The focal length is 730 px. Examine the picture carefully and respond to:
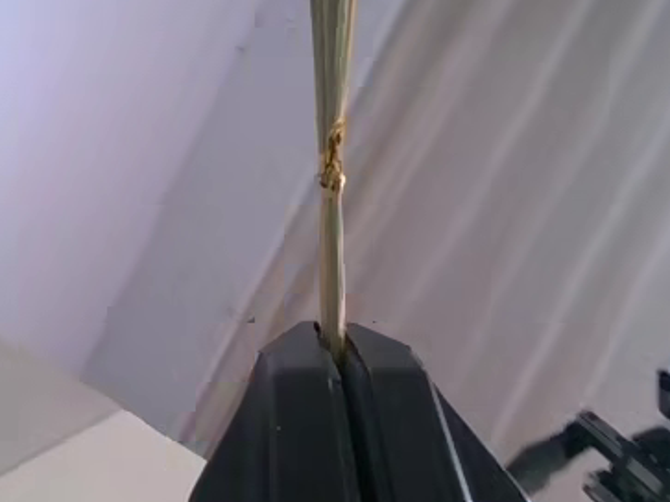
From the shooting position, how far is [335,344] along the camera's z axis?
0.284 ft

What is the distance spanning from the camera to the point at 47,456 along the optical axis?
613 millimetres

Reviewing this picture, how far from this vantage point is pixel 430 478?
0.211ft

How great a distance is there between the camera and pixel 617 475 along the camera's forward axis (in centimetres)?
39.8

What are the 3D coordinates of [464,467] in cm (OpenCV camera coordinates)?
(1.2, 2.0, 6.7)

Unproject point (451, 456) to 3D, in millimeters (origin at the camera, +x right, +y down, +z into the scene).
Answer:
(11, 19, 67)

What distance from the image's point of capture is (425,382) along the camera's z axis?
76 mm

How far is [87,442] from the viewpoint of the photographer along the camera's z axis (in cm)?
68.6

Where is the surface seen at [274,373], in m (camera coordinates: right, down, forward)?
(-0.007, 0.013, 0.077)

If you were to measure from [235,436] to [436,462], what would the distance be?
0.020 m

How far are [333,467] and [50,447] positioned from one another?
648 mm

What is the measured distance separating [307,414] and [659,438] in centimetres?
37.8

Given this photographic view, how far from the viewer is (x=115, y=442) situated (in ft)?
2.364

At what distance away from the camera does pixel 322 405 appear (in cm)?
7.3

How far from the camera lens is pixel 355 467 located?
0.226 feet

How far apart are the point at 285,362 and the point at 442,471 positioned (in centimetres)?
2.2
